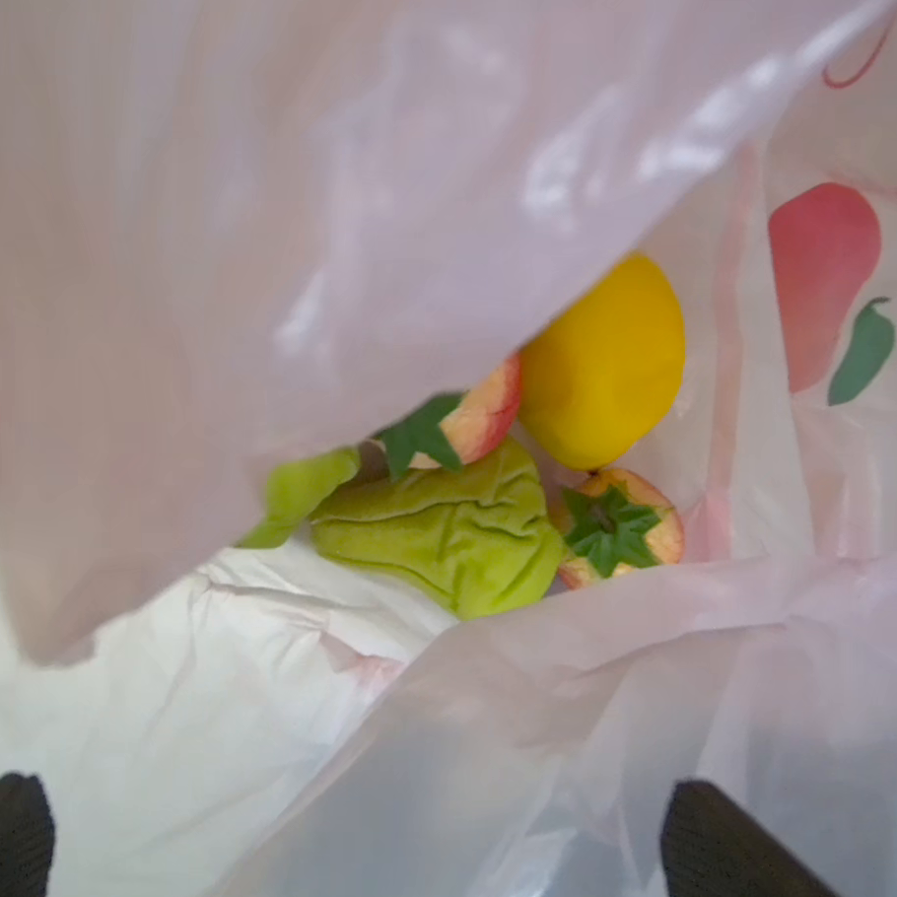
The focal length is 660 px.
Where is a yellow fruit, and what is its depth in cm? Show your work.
Pixel: (601, 365)
Edges: (532, 436), (680, 307)
Span in pixels = √((680 - 532)² + (436 - 307)²) = 196 px
Real span ≈ 7.0 cm
Depth = focal length × real span / span in pixels = 660 × 7.0 / 196 = 23.6 cm
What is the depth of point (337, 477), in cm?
20.7
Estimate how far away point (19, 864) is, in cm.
8.8
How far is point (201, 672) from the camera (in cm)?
25.1
